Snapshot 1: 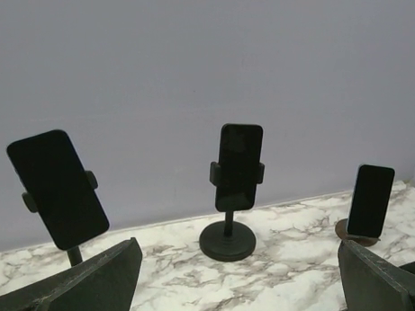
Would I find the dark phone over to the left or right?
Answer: right
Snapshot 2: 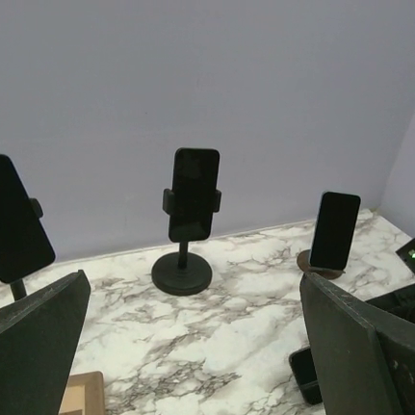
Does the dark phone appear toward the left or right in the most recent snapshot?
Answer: right
